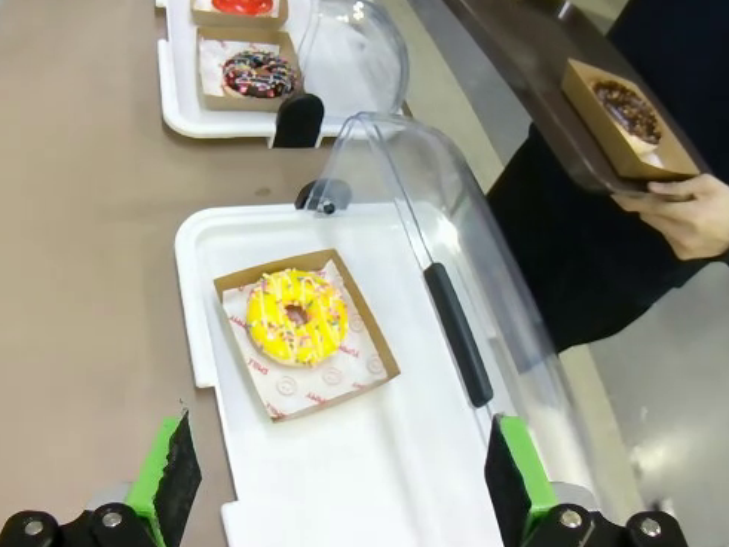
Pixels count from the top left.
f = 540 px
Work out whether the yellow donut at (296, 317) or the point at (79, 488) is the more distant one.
the yellow donut at (296, 317)

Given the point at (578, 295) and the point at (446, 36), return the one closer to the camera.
the point at (578, 295)

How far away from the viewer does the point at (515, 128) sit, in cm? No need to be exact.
about 243 cm

